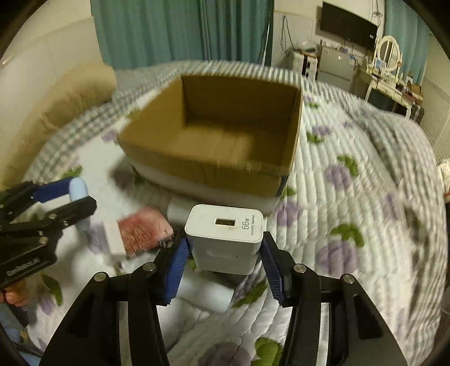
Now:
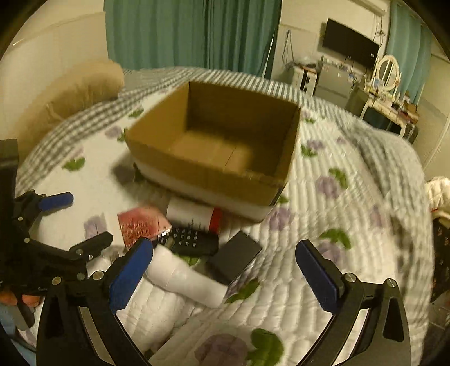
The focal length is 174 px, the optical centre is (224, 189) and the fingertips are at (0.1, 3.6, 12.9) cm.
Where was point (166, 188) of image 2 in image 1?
[165, 188]
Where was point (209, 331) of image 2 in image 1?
[213, 339]
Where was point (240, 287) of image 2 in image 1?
[248, 290]
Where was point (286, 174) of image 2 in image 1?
[289, 162]
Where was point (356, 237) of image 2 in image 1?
[369, 233]
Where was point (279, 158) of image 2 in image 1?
[284, 146]
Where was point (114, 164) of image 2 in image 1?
[112, 168]
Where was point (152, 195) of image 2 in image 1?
[152, 196]
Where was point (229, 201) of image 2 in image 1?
[232, 195]
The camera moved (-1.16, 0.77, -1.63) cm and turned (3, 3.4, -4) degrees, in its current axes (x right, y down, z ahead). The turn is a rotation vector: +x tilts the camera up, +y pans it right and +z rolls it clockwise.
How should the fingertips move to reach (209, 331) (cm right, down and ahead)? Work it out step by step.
Same point in image 1: (213, 339)
Lens distortion: too large to triangulate
Depth by eye ≈ 11.6 cm
Right of the camera ≈ -1.3 cm
Down from the camera ≈ 12.7 cm
From the fingertips = (right, down, depth) - fingertips = (-1.3, 12.7, 11.6) - (0.1, 3.6, 12.9) = (-1.4, 9.1, -1.3) cm
Between the fingers? no
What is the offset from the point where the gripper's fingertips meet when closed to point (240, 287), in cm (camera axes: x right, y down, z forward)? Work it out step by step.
Same point in image 1: (248, 290)
Lens distortion: too large to triangulate
Depth by eye ≈ 18.5 cm
Right of the camera ≈ 1.9 cm
Down from the camera ≈ 11.8 cm
From the fingertips = (right, down, depth) - fingertips = (1.9, 11.8, 18.5) - (0.1, 3.6, 12.9) = (1.8, 8.2, 5.6) cm
Between the fingers? no
